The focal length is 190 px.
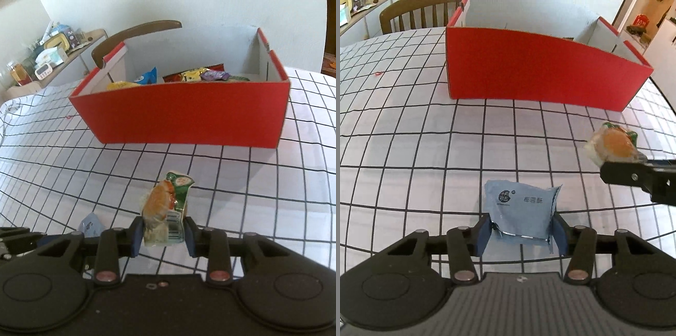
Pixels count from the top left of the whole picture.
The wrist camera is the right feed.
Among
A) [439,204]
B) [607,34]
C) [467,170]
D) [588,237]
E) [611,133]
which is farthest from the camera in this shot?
[607,34]

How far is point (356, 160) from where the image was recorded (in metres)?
0.188

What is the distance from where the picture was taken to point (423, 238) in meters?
0.085

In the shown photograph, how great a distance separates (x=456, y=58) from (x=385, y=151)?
13.5 cm

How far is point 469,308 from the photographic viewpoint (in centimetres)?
4.4

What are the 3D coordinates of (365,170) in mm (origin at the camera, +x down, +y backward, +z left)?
(2, -185, 169)

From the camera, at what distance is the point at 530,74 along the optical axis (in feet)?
0.712

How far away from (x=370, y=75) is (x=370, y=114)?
0.116 metres

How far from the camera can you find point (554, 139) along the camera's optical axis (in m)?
0.238

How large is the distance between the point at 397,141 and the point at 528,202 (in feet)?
0.568

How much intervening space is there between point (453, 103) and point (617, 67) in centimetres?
22.3

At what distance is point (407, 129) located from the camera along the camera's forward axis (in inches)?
8.55

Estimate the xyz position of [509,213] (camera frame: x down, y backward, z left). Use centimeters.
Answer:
(3.6, -15.4, -0.1)

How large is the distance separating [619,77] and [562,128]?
113 mm

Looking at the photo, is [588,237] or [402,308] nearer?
[402,308]

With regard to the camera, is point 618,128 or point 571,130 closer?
point 618,128

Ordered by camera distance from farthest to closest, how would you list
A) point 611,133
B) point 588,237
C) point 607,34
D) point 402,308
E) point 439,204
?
1. point 607,34
2. point 439,204
3. point 611,133
4. point 588,237
5. point 402,308

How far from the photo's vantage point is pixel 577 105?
276mm

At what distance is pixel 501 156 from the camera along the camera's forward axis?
0.217 m

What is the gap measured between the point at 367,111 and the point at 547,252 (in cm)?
30.3

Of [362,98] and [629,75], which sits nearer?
[629,75]

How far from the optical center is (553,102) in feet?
0.887

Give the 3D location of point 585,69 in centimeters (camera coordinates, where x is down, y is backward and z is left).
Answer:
(-12.4, -20.5, -9.4)
